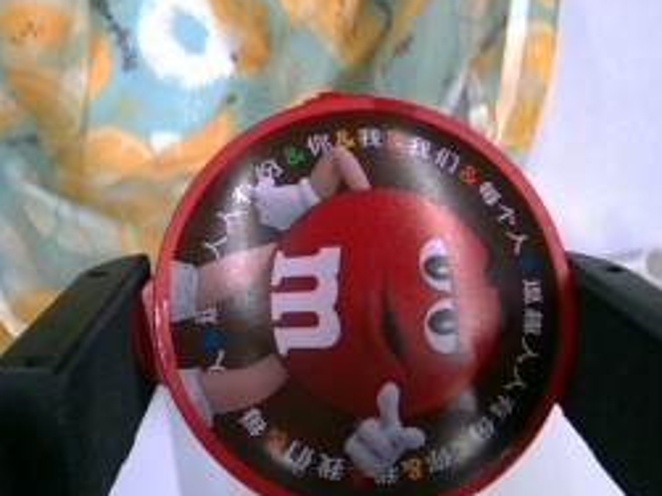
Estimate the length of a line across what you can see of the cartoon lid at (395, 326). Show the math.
Physical span ≈ 6.3 cm
Endpoints: (174, 216), (552, 404)
Span in pixels = √((552 - 174)² + (404 - 216)²) = 422 px
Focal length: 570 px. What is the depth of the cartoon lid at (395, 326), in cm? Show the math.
Distance = focal length · physical span / span in pixels = 570 · 6.3 / 422 = 8.5 cm
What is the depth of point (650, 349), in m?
0.072
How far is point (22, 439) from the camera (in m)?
0.066
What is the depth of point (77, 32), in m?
0.223
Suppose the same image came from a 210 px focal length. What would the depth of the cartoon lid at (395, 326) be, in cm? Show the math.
Distance = focal length · physical span / span in pixels = 210 · 6.3 / 422 = 3.1 cm
